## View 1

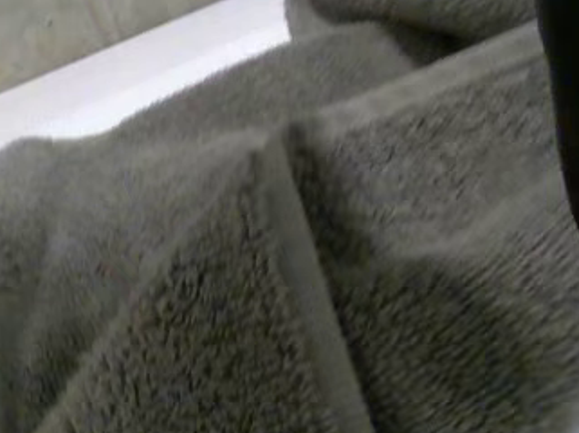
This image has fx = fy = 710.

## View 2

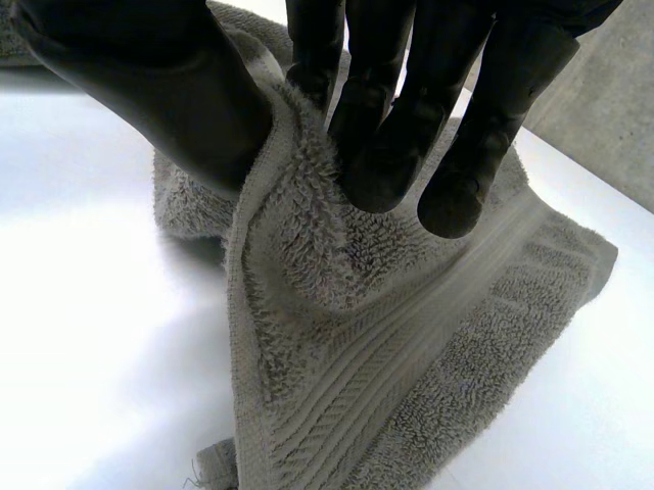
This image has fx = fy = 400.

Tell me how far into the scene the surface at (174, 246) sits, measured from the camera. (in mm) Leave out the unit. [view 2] 242
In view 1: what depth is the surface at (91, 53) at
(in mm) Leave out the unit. 608
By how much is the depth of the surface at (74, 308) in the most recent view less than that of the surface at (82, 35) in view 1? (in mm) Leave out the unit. 398
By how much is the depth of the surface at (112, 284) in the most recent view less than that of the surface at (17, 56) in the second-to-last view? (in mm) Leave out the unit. 366
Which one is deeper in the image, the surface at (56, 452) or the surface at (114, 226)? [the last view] surface at (114, 226)
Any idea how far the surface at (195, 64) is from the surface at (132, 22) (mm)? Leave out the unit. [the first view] 141
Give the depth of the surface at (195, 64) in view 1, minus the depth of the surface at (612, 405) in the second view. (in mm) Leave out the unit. 264
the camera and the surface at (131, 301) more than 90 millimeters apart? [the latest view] Yes
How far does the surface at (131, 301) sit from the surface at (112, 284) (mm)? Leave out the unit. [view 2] 15
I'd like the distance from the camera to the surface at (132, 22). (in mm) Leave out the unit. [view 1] 617
